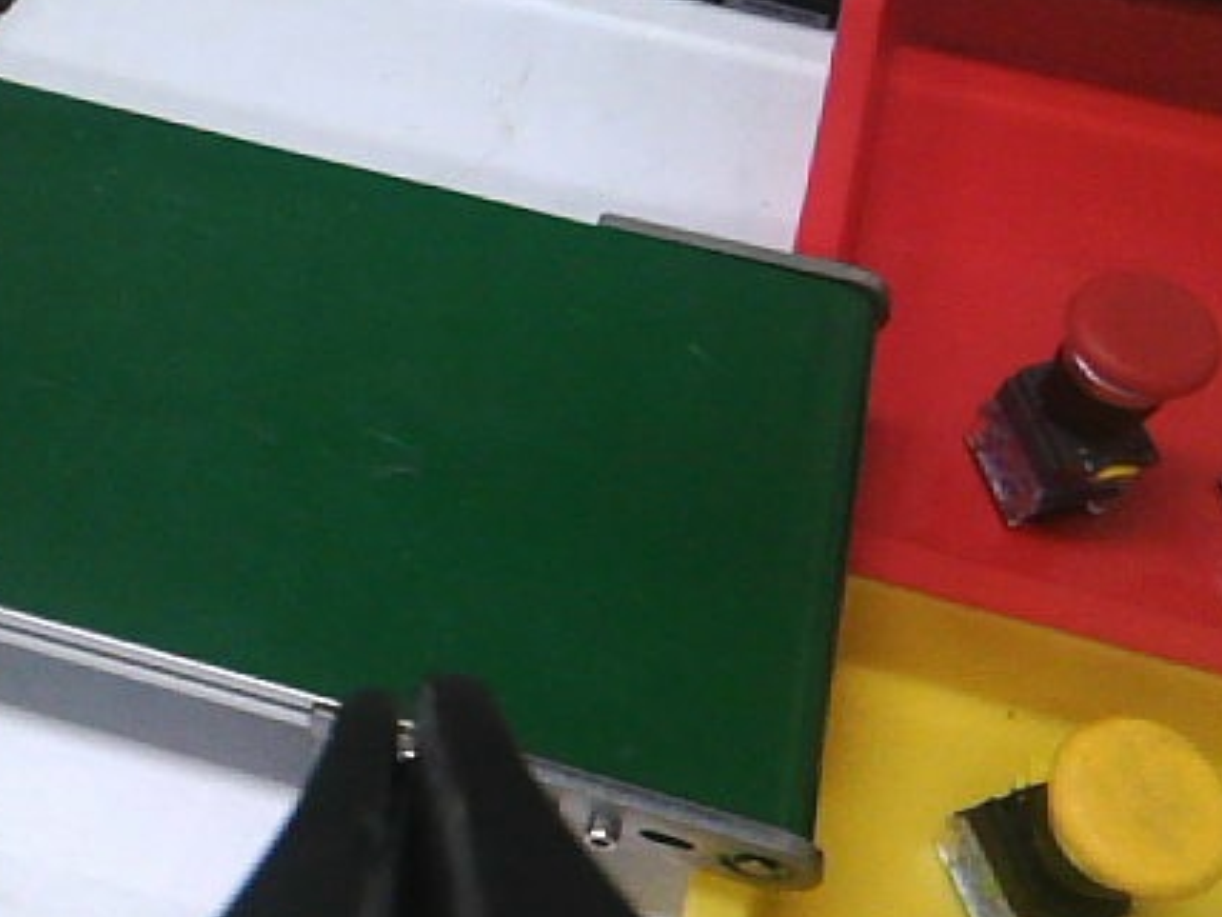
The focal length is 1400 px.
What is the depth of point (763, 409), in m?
0.348
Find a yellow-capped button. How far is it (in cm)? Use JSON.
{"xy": [1140, 804], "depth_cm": 29.1}
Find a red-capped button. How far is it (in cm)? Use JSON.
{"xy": [1140, 344], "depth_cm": 35.0}
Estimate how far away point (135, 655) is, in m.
0.313
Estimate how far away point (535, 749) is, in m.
0.301
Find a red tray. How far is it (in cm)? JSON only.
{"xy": [1037, 124], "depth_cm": 49.1}
